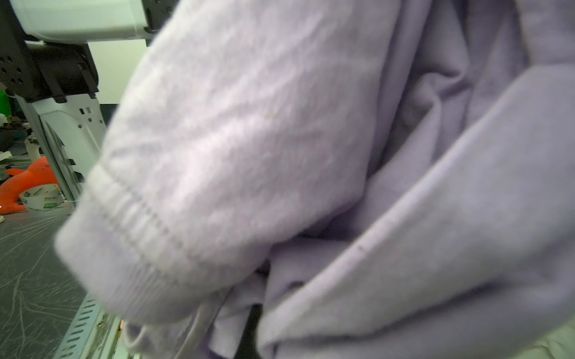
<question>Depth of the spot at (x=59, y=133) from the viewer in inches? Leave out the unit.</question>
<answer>12.6</answer>
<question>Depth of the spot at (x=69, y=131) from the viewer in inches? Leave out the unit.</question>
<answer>12.5</answer>
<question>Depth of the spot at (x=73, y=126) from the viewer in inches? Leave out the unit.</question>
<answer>12.4</answer>
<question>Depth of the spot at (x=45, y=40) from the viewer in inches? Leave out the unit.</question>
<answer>10.4</answer>
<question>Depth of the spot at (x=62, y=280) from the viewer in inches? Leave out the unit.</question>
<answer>16.6</answer>
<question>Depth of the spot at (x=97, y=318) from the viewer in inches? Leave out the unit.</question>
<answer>14.3</answer>
